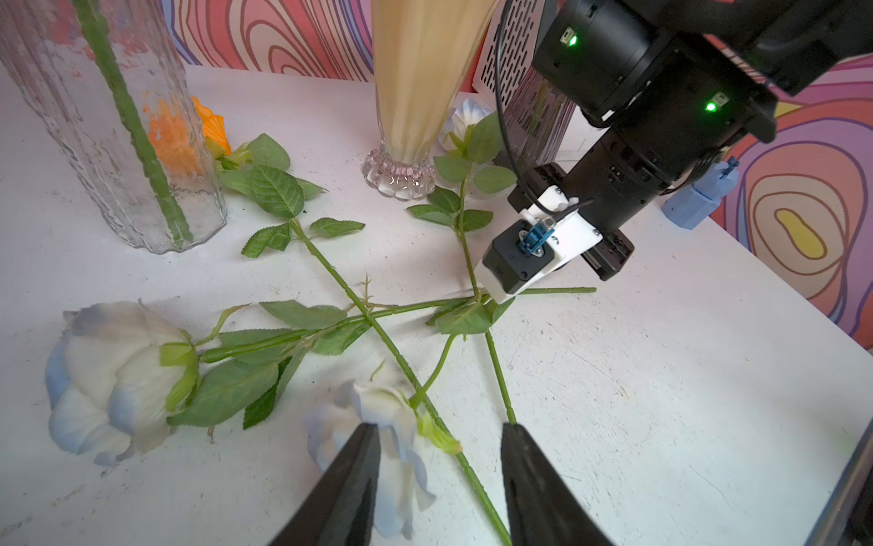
<question>What's the camera's distance to the large white rose at 107,378? I need it in m. Roughly is fine.</question>
<answer>roughly 0.14 m</answer>
<question>Check: the large white rose at 107,378 lies to the left of the end effector?</question>
<answer>yep</answer>
